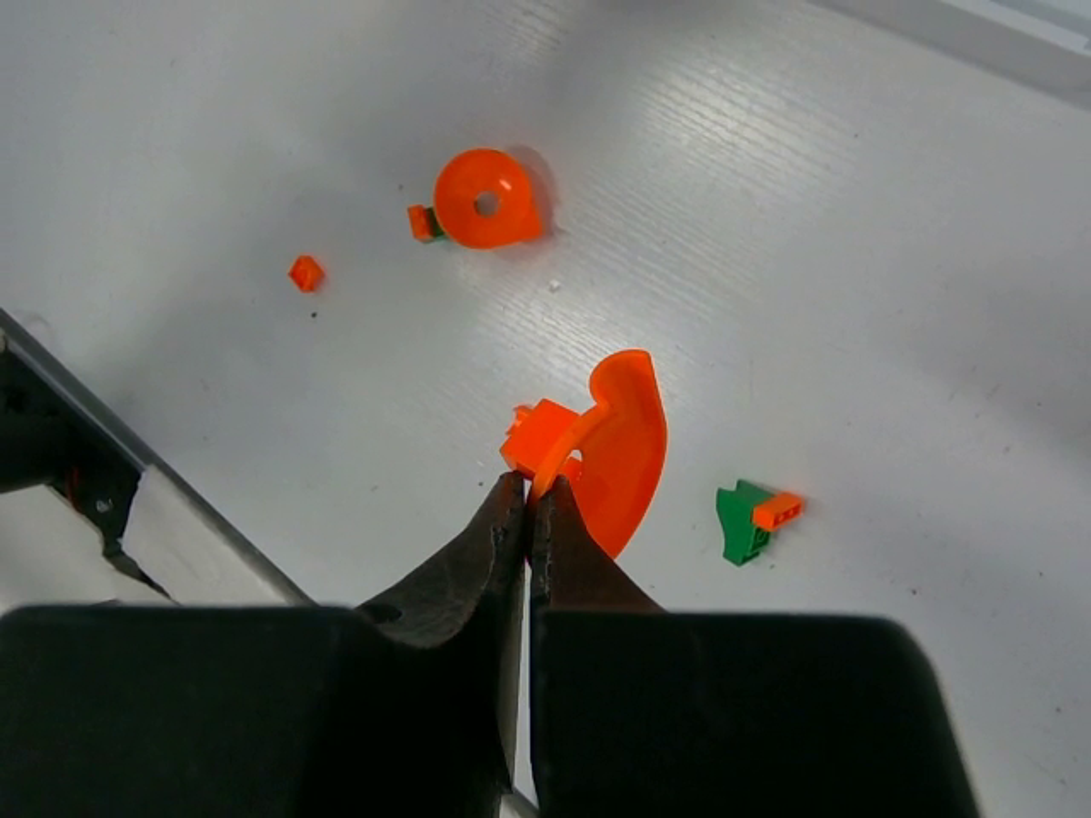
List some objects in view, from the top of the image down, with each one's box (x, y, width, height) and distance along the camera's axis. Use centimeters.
- orange plastic block: [409, 148, 133, 101]; 33.0 cm
- orange plastic block: [288, 256, 38, 37]; 40.1 cm
- orange plastic block: [501, 349, 166, 208]; 14.7 cm
- green plastic block: [716, 481, 58, 85]; 29.3 cm
- orange plastic block: [752, 493, 53, 39]; 28.4 cm

